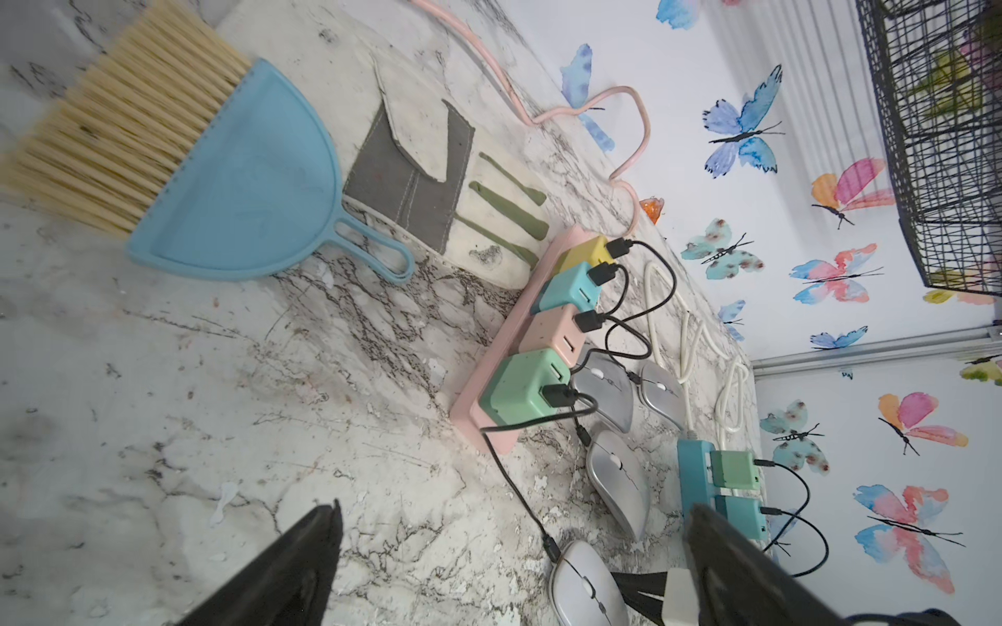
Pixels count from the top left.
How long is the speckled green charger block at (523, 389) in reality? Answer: 5.8 centimeters
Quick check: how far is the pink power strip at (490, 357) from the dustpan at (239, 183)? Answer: 17.2 centimeters
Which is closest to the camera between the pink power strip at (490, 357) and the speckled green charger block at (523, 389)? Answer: The speckled green charger block
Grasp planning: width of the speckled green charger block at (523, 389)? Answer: 4.1 centimeters
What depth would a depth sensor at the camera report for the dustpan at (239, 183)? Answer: 17.4 centimeters
